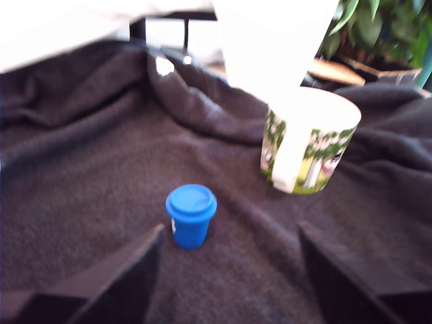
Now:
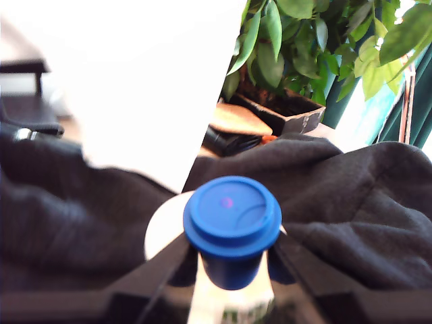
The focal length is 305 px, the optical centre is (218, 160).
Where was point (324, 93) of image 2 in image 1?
[422, 57]
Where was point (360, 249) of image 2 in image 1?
[421, 151]
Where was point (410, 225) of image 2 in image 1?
out of view
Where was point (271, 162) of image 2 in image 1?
[358, 99]
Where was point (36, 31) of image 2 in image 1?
out of view
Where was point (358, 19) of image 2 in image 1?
out of view
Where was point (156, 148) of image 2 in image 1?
[270, 75]
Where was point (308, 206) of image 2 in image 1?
[384, 128]
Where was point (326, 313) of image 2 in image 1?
on the gripper
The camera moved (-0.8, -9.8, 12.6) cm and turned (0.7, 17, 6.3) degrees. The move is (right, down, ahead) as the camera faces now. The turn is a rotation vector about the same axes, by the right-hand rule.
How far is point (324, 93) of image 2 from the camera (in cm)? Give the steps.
Match in image 1: (422, 57)
Lens distortion: small
Corrected for the turn = (422, 57) rotated by (-0.7, -17, -6.3) degrees = (299, 60)
Shift in y = 60 - 93 = -33 px
Pixels from centre = 60 - 160 = -100 px
Depth = (focal length · move down - pixels from centre · move ahead) / shift = (305 · (-9.8) - (-100) · 12.6) / (-33) = (-2989 - (-1260)) / (-33) = -1729 / (-33) = 52.4 cm
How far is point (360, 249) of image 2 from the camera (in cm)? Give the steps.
Match in image 1: (421, 151)
Lens distortion: small
Corrected for the turn = (421, 151) rotated by (-0.7, -17, -6.3) degrees = (308, 141)
Shift in y = 141 - 249 = -108 px
Pixels from centre = 141 - 160 = -19 px
Depth = (focal length · move down - pixels from centre · move ahead) / shift = (305 · (-9.8) - (-19) · 12.6) / (-108) = (-2989 - (-239.4)) / (-108) = -2749.6 / (-108) = 25.5 cm
